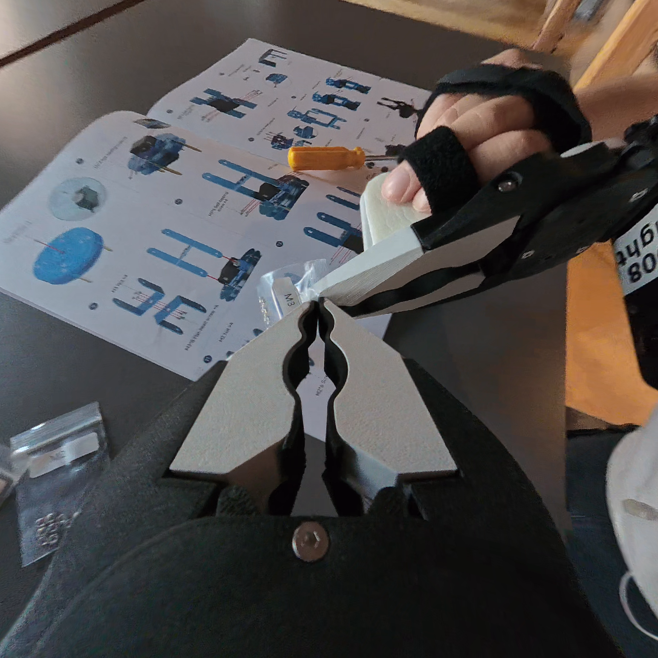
Q: closer to camera: point [19, 474] or point [310, 150]?
(A) point [19, 474]
(B) point [310, 150]
A: (A) point [19, 474]
Q: closer to camera: point [417, 333] or point [276, 478]?
(A) point [276, 478]
(B) point [417, 333]
A: (A) point [276, 478]
Q: closer to camera: point [453, 435] or point [46, 347]?
(A) point [46, 347]
(B) point [453, 435]
A: (B) point [453, 435]
Q: Tell me how far into the scene point [65, 110] sits, measured from the camera.
(A) 15 cm
(B) 56 cm
(C) 7 cm
(D) 29 cm
A: (D) 29 cm
Q: need distance point [276, 478] to point [310, 150]
(A) 48 cm
(B) 27 cm
A: (B) 27 cm
Q: Estimate how far point [65, 110] lies from point [453, 435] in the physical scene.
(A) 68 cm
(B) 42 cm
A: (B) 42 cm
Q: Estimate how far point [417, 333] lies from point [19, 474] in the physical scene.
(A) 52 cm
(B) 24 cm
(C) 35 cm
(D) 77 cm
A: (B) 24 cm
